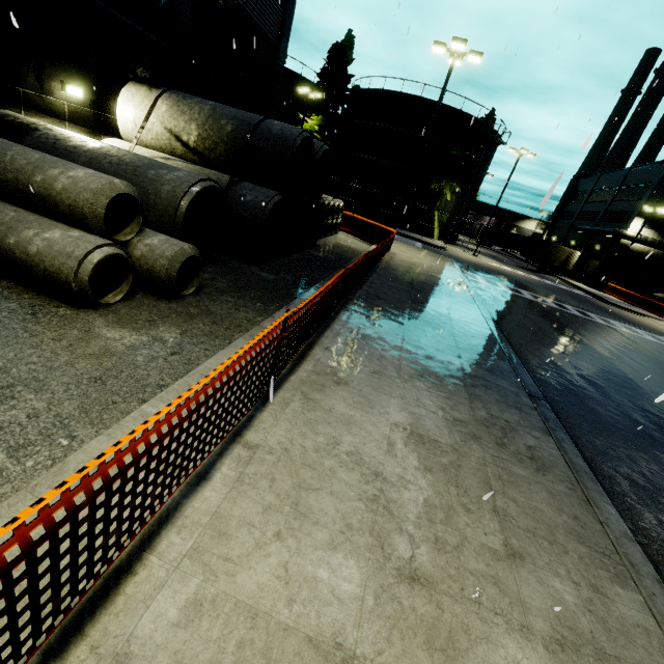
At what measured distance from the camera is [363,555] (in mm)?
2615

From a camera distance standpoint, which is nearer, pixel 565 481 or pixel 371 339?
pixel 565 481

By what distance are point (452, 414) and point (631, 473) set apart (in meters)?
3.26

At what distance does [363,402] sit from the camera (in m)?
4.52

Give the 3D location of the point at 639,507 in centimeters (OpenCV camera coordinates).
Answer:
(427, 244, 461)

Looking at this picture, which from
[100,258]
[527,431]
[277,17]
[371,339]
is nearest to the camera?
[100,258]

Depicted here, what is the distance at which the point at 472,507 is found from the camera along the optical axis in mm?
3381

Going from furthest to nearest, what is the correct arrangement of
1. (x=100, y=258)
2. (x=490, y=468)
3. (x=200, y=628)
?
1. (x=100, y=258)
2. (x=490, y=468)
3. (x=200, y=628)

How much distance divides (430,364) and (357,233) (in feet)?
50.3

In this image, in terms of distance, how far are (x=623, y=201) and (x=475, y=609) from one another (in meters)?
56.8

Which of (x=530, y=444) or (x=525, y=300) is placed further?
(x=525, y=300)

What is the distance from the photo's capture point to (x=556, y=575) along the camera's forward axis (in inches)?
116

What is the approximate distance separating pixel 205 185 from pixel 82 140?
3.00 metres

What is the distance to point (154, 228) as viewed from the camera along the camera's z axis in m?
6.79

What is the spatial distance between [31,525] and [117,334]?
371cm

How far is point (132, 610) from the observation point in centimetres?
193

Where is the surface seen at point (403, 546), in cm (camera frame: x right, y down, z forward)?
(60, 179, 278)

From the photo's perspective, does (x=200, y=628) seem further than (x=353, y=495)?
No

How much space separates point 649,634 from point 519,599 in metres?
1.14

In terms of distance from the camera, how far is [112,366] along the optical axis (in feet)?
12.9

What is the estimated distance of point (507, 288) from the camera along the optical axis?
67.3ft

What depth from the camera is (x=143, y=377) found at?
3.94m

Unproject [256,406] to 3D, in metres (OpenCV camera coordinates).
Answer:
(-0.87, 0.85, 3.83)
